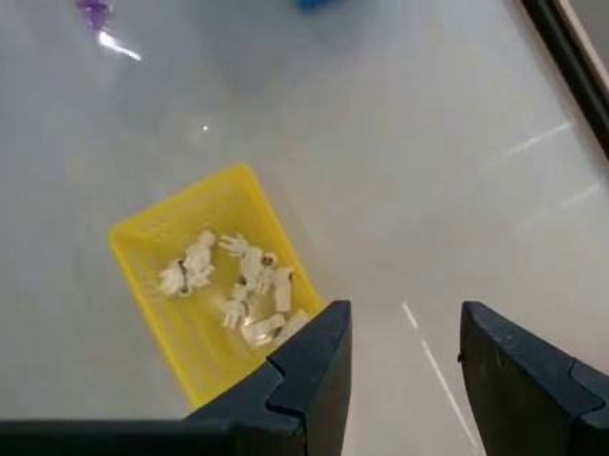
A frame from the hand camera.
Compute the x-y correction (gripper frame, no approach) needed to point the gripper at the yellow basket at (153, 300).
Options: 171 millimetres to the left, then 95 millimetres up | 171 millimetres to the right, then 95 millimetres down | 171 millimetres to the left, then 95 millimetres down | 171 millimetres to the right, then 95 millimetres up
171 millimetres to the left, then 95 millimetres down
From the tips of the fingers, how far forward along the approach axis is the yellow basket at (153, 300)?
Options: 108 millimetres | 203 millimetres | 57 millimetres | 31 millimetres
203 millimetres
